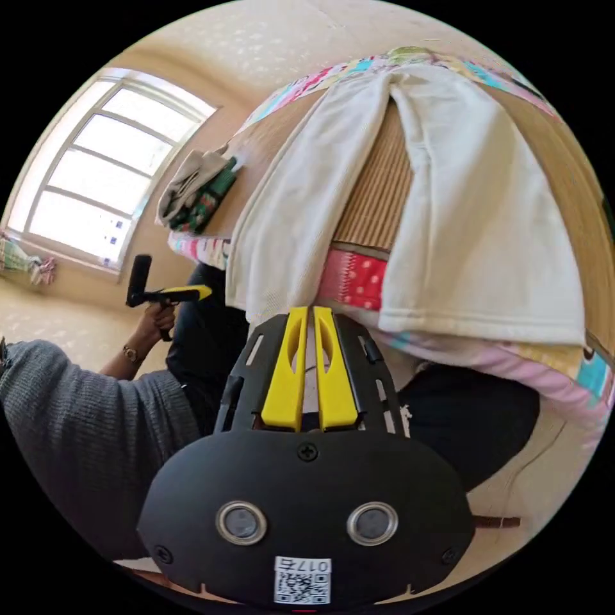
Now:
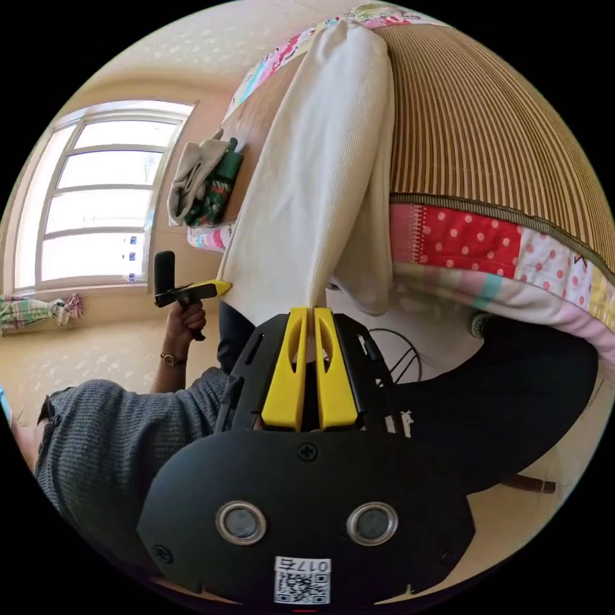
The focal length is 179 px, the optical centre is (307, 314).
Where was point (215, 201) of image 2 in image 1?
[200, 212]
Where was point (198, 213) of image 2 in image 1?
[182, 219]
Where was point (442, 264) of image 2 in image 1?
[361, 305]
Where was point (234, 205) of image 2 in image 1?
[216, 221]
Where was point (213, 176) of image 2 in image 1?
[206, 188]
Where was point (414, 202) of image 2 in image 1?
[347, 250]
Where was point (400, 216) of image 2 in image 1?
[333, 260]
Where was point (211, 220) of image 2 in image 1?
[192, 229]
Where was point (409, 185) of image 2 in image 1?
[347, 235]
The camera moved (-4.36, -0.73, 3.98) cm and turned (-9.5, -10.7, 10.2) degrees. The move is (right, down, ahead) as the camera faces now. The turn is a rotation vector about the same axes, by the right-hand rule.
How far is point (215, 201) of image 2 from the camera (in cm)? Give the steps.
In image 1: (200, 212)
Lens distortion: too large to triangulate
Depth ~ 44.4 cm
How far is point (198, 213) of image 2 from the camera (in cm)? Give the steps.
In image 1: (182, 219)
Lens distortion: too large to triangulate
Depth ~ 44.7 cm
